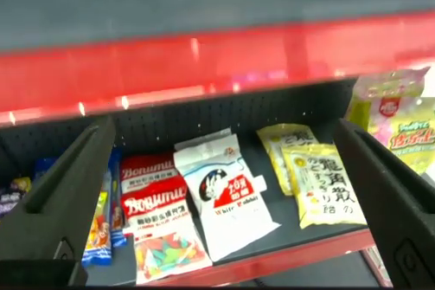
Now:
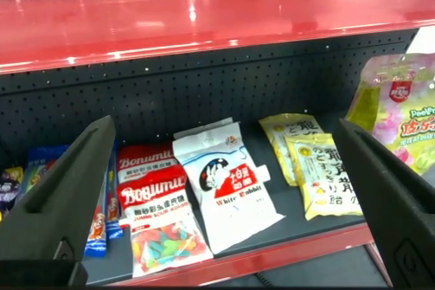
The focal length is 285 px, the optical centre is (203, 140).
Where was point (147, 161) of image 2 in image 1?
[149, 171]
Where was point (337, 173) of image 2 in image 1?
[331, 183]
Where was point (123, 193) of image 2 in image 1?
[126, 203]
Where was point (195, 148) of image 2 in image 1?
[195, 159]
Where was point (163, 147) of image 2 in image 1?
[165, 158]
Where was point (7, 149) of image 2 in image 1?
[15, 160]
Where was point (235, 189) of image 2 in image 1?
[233, 199]
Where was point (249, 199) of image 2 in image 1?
[246, 209]
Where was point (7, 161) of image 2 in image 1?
[15, 172]
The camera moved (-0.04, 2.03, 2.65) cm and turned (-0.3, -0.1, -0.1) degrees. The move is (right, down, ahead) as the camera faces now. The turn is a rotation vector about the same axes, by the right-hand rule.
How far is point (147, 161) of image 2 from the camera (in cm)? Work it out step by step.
In image 1: (149, 171)
Lens distortion: small
With the camera's turn undone = (149, 171) rotated by (0.3, 0.1, 0.1) degrees = (149, 169)
Shift in y = 169 - 161 = 8 px, too small to triangulate
Depth ~ 57.7 cm
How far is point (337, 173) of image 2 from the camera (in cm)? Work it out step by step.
In image 1: (331, 183)
Lens distortion: small
With the camera's turn undone = (331, 183) rotated by (0.3, 0.1, 0.1) degrees = (331, 182)
Shift in y = 182 - 173 = 9 px, too small to triangulate
Depth ~ 55.2 cm
